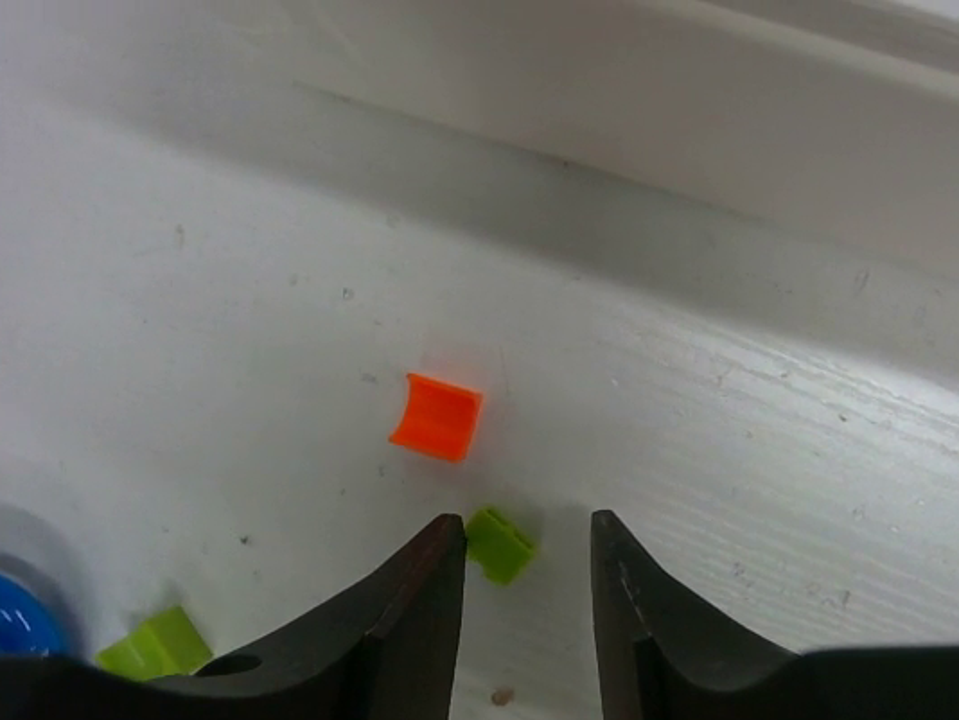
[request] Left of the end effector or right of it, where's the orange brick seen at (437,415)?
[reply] Left
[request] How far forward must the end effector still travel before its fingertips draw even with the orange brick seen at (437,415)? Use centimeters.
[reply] 2.4 cm
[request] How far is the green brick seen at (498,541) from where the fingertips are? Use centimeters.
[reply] 1.3 cm
